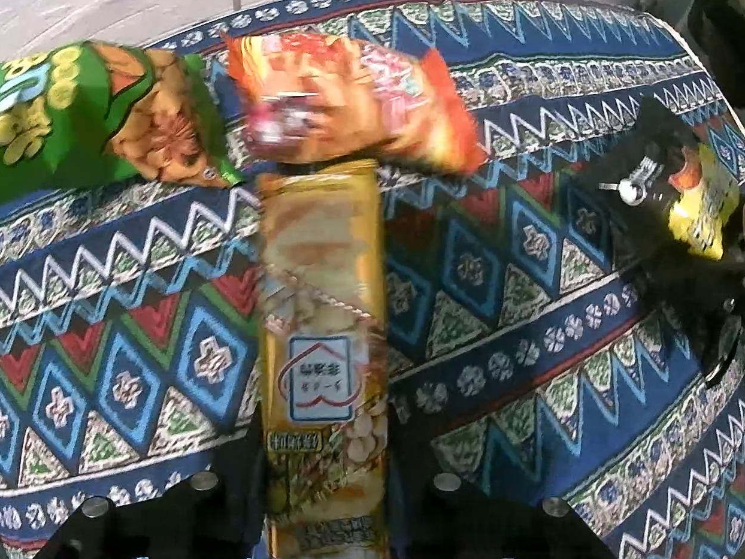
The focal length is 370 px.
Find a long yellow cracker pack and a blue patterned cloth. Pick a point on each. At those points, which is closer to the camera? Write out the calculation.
Long yellow cracker pack: at (323, 293), depth ≈ 10.2 cm
Blue patterned cloth: at (103, 325), depth ≈ 13.3 cm
Compare the depths: 10.2 < 13.3
Closer to the camera: long yellow cracker pack
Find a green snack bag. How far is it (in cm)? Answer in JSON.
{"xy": [79, 114], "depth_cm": 9.3}
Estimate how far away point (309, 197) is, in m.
0.111
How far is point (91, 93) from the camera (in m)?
0.091
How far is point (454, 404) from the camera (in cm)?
13.1
